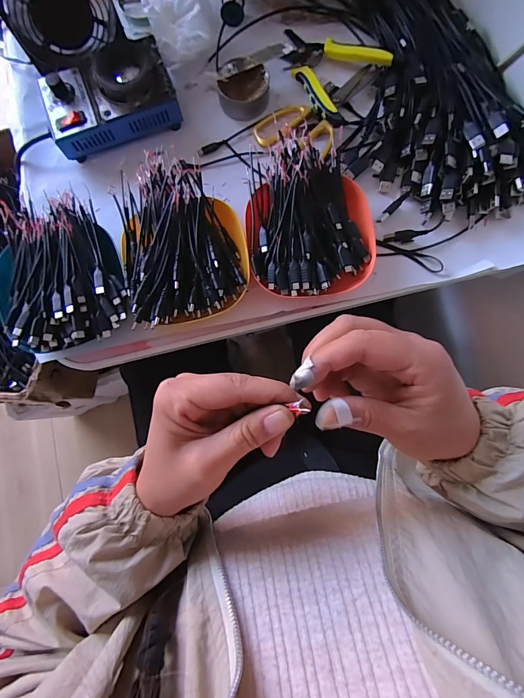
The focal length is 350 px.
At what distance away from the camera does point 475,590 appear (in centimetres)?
18.7

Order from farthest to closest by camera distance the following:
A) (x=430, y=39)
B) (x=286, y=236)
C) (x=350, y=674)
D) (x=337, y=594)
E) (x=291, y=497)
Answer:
(x=430, y=39) → (x=286, y=236) → (x=291, y=497) → (x=337, y=594) → (x=350, y=674)

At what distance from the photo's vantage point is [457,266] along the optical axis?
0.398 metres

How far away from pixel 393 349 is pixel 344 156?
1.055ft

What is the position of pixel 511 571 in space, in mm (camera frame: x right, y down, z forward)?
(147, 131, 205)

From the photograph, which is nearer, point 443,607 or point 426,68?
point 443,607

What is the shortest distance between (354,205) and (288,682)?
0.397 meters

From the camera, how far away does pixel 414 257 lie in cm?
40.3

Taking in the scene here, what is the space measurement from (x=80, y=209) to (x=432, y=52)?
0.457 meters

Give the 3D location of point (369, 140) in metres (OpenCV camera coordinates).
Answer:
(0.130, -0.253, 0.423)

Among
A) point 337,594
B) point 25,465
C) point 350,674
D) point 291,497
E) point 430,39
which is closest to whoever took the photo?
point 350,674

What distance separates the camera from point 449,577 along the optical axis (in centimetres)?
19.4

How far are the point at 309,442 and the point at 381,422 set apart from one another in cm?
25.6

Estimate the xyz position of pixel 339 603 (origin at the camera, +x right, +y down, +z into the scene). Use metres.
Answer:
(0.046, 0.151, 0.207)

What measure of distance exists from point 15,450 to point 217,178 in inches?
33.72

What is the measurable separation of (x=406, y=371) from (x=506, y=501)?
0.369ft

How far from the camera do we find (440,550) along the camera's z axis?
0.210 m

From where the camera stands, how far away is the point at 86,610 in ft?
0.747

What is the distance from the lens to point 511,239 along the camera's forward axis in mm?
396

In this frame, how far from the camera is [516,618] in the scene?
0.178m

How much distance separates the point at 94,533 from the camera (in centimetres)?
22.6

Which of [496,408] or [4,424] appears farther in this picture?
[4,424]

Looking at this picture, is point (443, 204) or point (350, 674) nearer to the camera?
point (350, 674)
